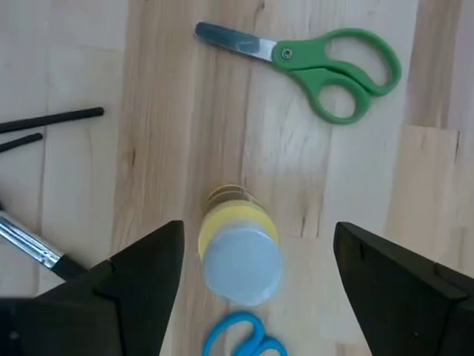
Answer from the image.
- the yellow paint bottle at (240, 251) range from camera: 10 cm
